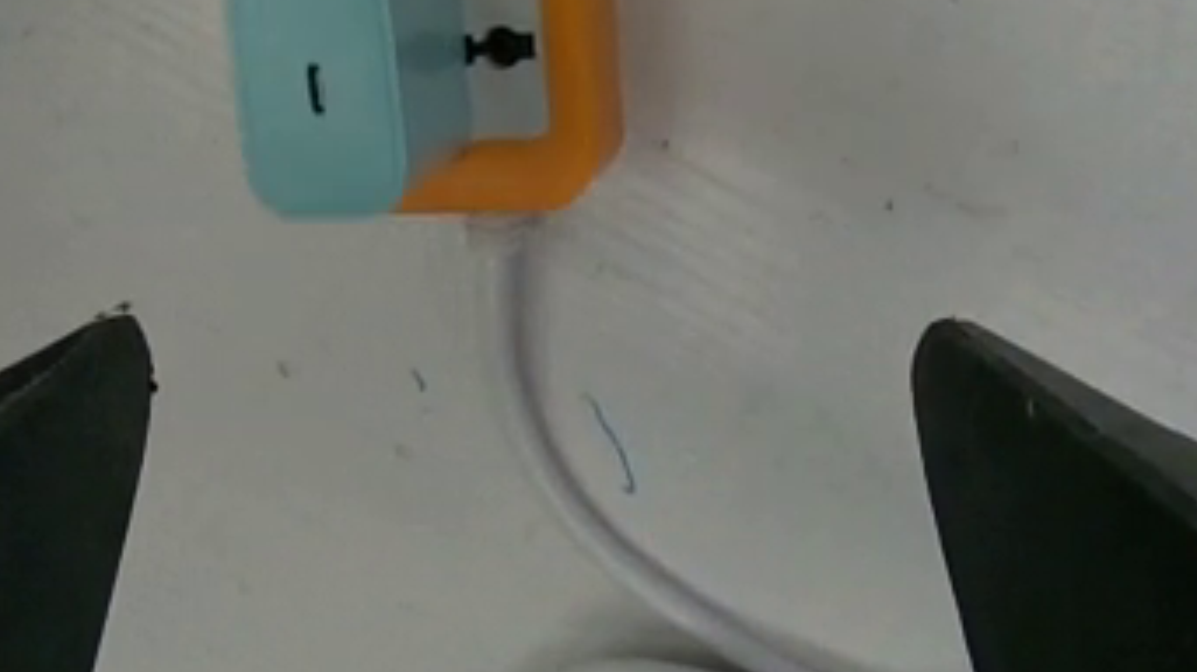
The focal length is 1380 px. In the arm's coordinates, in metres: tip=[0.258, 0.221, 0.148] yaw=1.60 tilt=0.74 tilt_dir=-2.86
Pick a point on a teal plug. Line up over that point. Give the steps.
Teal plug: at (348, 36)
Where the gripper would land: (688, 166)
Error right in the picture: about -0.044 m
Error up in the picture: about 0.030 m
Picture right, in the arm's axes = (cos(yaw), sin(yaw)) = (cos(1.60), sin(1.60)) = (-0.029, 1.000)
Picture up, in the arm's axes = (-sin(yaw), cos(yaw)) = (-1.000, -0.029)
Move = error right * picture right + error up * picture up = -0.044 * (-0.029, 1.000) + 0.030 * (-1.000, -0.029) = (-0.029, -0.045) m
Goal = tip + move = (0.258, 0.221) + (-0.029, -0.045) = (0.229, 0.176) m
Length of the move = sqrt((-0.029)^2 + (-0.045)^2) = 0.054 m
Lined up before the move (within 0.02 m)? 0.054 >= 0.02, so no
